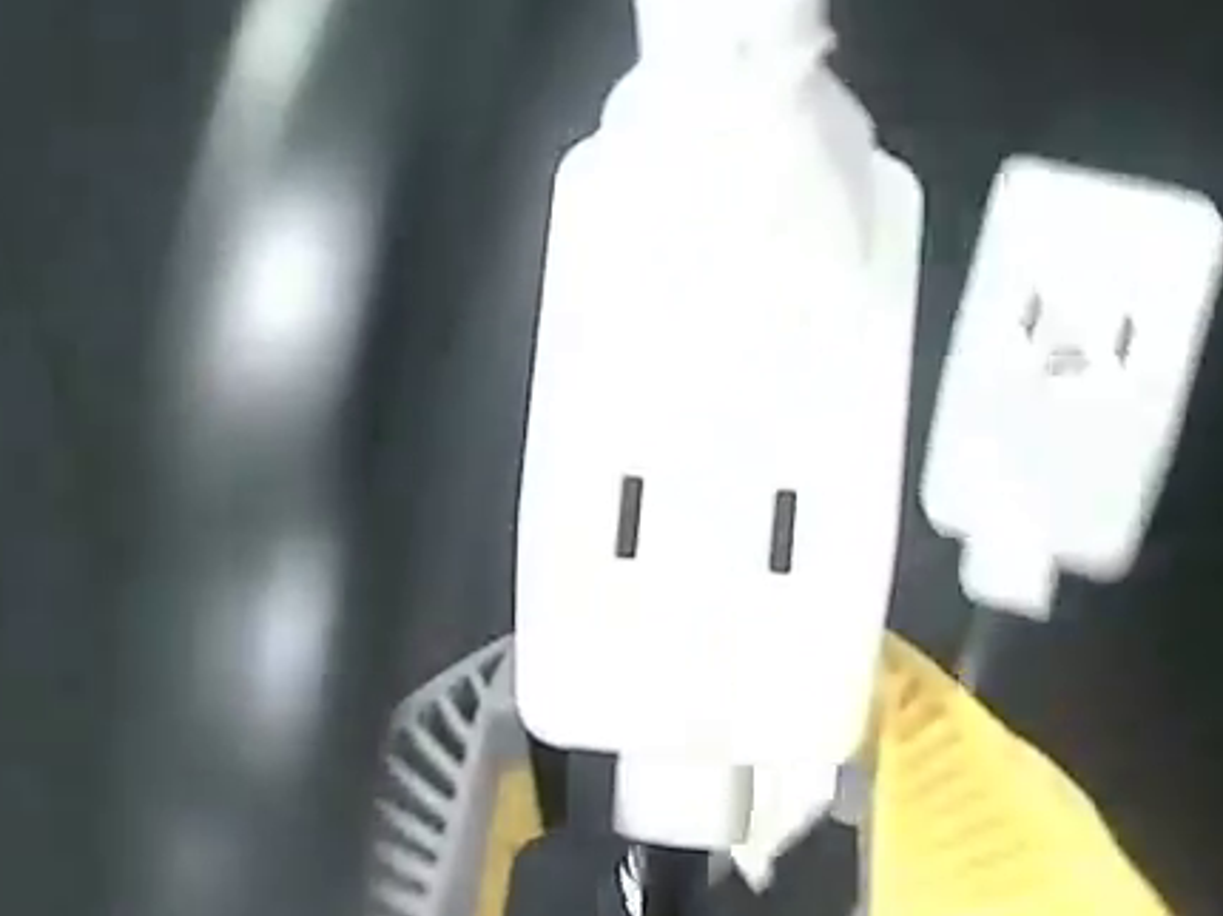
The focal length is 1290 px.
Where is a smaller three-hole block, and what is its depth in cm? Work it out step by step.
Location: (1070, 382)
Edge pixels: (944, 360), (1180, 423)
Size in pixels = √((1180 - 944)² + (423 - 360)²) = 244 px
Actual size ≈ 3.1 cm
Distance from the camera = focal length × actual size / size in pixels = 1290 × 3.1 / 244 = 16.4 cm
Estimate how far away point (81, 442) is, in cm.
21.3
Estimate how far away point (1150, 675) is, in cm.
18.2
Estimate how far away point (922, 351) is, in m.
0.188
